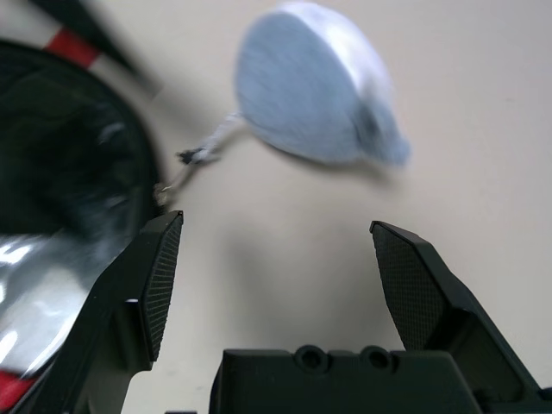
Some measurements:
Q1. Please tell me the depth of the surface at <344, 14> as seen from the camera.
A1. 23.9 centimetres

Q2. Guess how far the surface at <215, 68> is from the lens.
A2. 22.8 centimetres

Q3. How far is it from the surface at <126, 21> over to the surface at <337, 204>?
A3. 19.0 centimetres

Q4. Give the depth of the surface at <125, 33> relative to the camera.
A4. 22.8 centimetres

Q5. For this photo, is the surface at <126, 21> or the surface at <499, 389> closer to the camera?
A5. the surface at <499, 389>

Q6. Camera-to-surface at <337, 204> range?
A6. 22.1 centimetres

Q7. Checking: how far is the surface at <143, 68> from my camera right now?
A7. 22.5 centimetres

